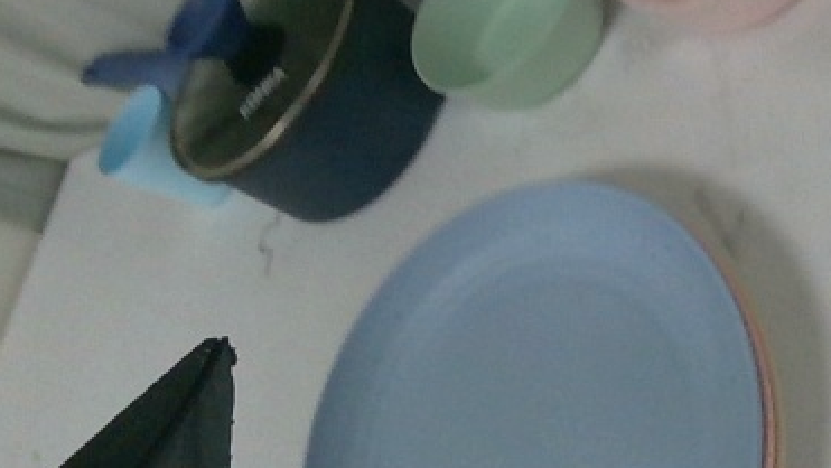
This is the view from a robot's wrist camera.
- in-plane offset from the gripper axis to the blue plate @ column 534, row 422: 11 mm to the right, then 236 mm down
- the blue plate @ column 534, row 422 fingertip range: 313 mm
